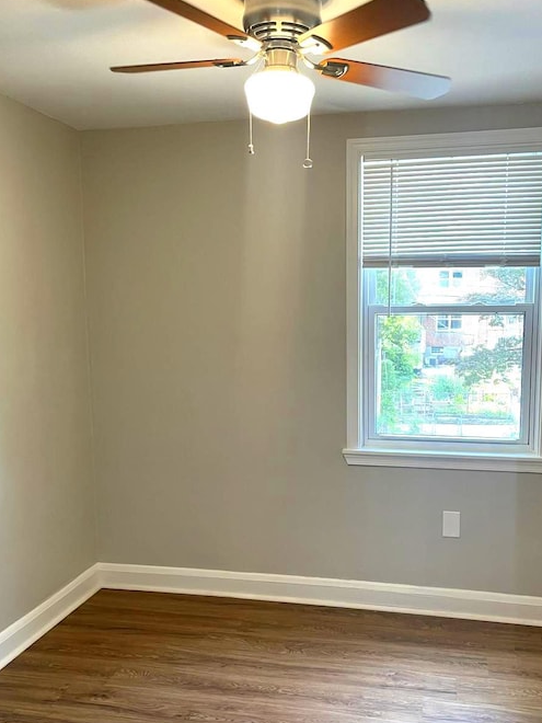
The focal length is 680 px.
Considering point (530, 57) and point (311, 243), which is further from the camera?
point (311, 243)

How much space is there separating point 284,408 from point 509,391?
3.67ft

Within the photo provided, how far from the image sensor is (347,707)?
8.52ft

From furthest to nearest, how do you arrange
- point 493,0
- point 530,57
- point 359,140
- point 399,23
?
point 359,140
point 530,57
point 493,0
point 399,23

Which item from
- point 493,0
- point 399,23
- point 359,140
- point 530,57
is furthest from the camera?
point 359,140

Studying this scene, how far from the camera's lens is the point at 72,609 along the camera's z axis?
3.51m

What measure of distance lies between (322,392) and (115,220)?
1402mm

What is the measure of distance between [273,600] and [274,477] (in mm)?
664

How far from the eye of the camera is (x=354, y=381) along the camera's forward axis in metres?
3.38

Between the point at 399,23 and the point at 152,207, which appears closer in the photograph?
the point at 399,23

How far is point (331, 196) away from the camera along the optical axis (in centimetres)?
335

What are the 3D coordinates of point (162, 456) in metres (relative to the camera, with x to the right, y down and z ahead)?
(-0.58, 0.51, 3.67)

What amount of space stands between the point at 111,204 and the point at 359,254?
132 cm

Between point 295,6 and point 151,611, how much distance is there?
9.22 ft

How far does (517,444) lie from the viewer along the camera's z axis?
3.29 meters

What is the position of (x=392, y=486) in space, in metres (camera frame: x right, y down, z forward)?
(0.61, 0.63, 3.40)

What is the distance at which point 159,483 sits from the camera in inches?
145

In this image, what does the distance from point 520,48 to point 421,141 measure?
0.81 m

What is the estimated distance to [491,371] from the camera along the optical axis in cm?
331

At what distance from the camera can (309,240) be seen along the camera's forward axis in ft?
11.1

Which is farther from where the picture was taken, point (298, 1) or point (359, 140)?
point (359, 140)

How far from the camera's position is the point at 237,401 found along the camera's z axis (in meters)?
3.55

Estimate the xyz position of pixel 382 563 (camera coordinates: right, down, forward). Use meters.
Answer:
(0.57, 1.04, 3.43)
